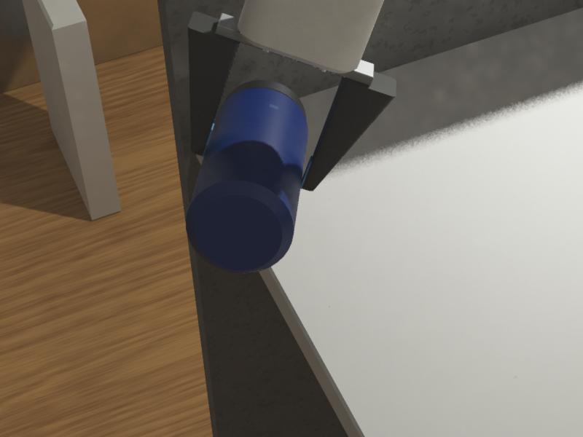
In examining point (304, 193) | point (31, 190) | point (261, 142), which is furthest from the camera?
point (31, 190)

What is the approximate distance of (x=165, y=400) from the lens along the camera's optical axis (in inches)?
61.37

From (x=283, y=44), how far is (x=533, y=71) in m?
0.363

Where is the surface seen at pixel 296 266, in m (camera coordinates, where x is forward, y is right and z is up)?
(0.879, 0.003, -0.033)

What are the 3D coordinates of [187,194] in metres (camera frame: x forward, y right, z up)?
(1.021, -0.084, 0.019)

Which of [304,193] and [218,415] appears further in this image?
[218,415]

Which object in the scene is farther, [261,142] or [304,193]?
[304,193]

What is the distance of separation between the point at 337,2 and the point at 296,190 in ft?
0.379

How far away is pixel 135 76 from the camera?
1.948m

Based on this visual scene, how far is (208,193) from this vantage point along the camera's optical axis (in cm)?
70.2

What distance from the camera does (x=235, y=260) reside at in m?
0.719

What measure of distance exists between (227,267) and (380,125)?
0.286 m

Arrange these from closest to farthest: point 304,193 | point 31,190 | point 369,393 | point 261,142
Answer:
point 261,142 < point 369,393 < point 304,193 < point 31,190

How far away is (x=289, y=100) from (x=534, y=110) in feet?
0.845

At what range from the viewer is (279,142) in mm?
750

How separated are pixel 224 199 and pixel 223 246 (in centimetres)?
3.1

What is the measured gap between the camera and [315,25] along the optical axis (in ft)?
2.277

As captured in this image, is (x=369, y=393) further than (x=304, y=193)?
No

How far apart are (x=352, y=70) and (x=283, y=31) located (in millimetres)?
46

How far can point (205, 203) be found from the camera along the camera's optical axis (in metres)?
0.702

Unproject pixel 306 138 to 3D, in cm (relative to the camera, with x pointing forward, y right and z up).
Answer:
(80.3, 1.0, 5.1)

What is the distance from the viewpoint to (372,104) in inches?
28.75

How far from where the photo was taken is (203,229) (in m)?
0.710
